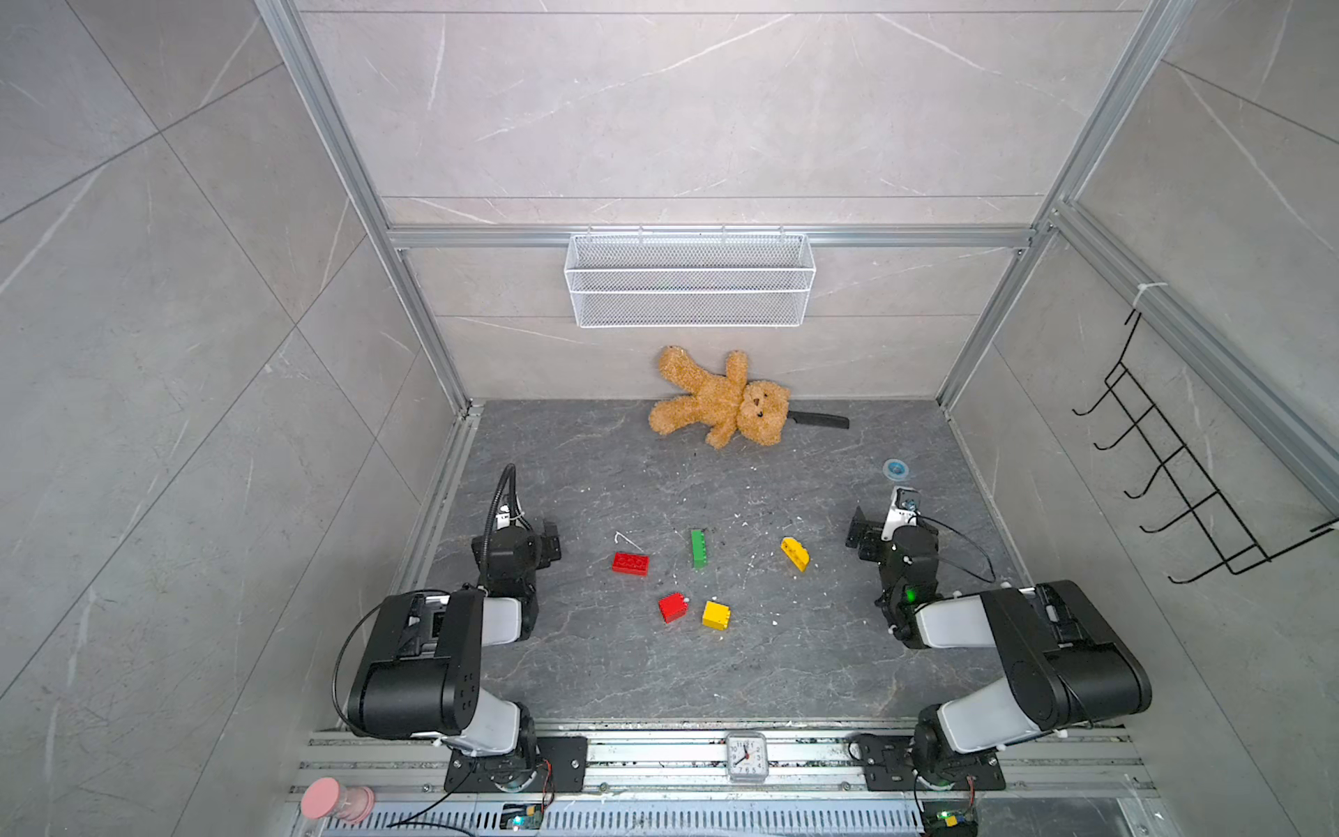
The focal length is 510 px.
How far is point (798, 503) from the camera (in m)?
1.05
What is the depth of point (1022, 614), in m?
0.49
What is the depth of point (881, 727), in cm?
80.2
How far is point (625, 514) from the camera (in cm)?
103.6
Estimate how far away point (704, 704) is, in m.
0.81
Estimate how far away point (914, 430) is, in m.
1.19
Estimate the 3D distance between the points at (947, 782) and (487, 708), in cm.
61.7
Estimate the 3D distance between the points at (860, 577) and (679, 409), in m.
0.50
